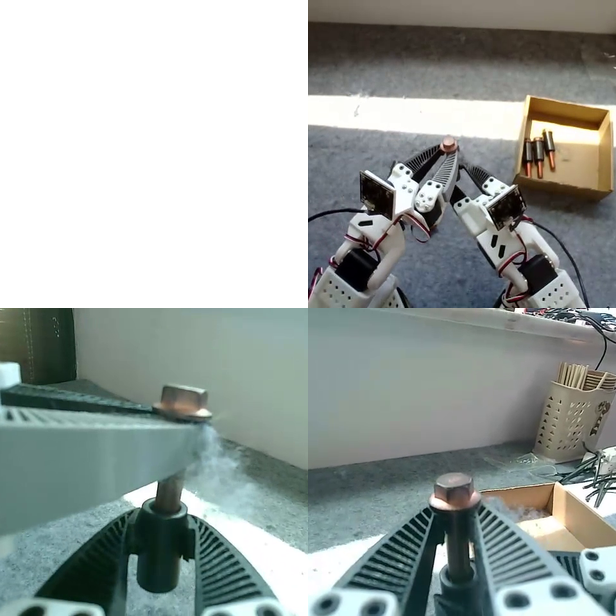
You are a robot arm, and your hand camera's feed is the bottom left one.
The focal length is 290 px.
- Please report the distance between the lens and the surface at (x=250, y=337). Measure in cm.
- I'd estimate 43.7 centimetres.
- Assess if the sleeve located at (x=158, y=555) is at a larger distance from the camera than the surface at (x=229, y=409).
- Nope
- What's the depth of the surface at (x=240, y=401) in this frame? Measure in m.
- Depth: 0.484 metres.
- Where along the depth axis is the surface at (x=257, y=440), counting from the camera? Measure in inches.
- 19.2 inches, roughly.
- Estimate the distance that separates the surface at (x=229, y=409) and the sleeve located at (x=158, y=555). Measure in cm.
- I get 42.8 centimetres.
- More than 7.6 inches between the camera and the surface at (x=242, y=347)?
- Yep
